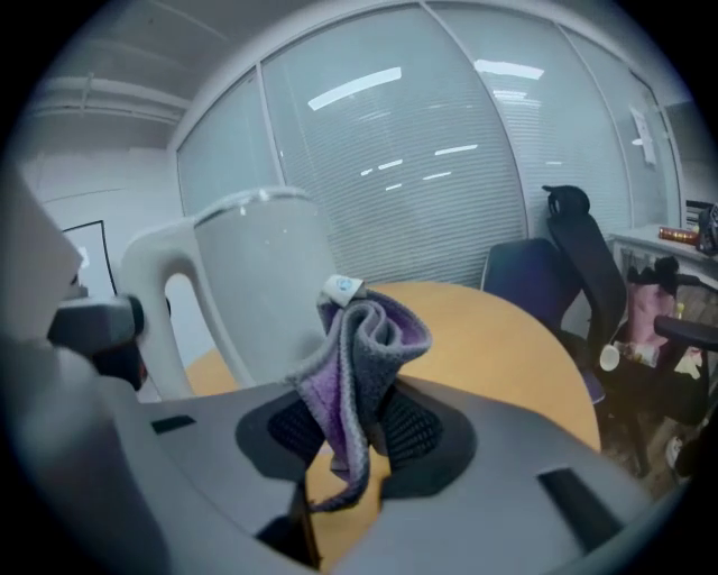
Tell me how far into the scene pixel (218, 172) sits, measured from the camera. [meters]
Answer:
0.782 m
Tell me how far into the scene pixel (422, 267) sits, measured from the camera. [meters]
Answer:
0.725 m
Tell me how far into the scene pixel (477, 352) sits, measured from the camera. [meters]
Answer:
0.237 m
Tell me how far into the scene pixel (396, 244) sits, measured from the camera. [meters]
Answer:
0.719 m
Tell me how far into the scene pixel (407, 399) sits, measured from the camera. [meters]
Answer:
0.064 m
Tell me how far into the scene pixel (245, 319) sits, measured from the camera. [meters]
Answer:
0.112 m
